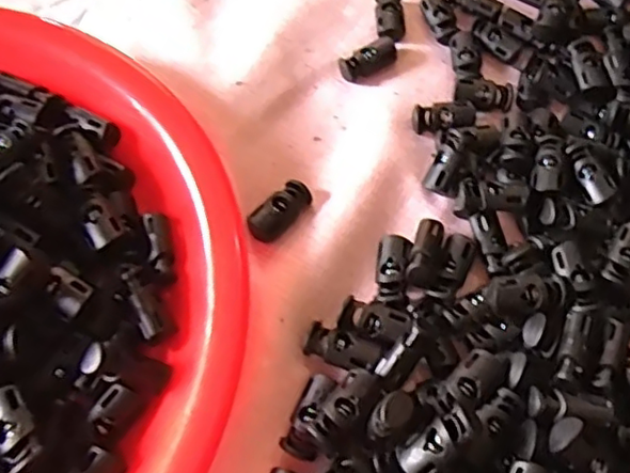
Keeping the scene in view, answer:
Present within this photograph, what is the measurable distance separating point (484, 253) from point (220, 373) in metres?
0.107

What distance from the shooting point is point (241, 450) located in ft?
0.775

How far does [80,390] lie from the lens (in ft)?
0.791

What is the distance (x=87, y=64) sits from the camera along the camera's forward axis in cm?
27.4

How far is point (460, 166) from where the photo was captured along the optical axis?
0.266 meters

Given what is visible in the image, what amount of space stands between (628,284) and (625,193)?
4.1 centimetres

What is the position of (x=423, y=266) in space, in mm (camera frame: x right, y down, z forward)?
(41, 11, 247)

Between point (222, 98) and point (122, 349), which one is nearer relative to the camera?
point (122, 349)

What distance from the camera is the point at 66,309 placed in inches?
9.36

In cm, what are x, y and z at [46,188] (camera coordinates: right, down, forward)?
(-9.6, -1.8, 25.2)

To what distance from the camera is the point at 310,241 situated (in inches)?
10.38

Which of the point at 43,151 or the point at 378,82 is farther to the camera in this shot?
the point at 378,82

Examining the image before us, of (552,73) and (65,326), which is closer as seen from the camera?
(65,326)

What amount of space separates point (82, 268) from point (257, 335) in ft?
0.228

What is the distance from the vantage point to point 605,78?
27.4 centimetres

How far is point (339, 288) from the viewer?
0.842ft

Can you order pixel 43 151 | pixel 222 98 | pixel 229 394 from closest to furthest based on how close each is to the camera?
pixel 229 394, pixel 43 151, pixel 222 98

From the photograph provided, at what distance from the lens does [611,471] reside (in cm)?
20.9

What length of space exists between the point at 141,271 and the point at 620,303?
0.176 meters

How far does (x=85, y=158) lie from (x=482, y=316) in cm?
16.0

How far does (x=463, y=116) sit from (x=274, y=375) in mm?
133

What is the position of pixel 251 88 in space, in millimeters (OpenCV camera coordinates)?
(-28, -66, 293)

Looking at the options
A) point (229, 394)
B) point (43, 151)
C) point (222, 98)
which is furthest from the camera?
point (222, 98)
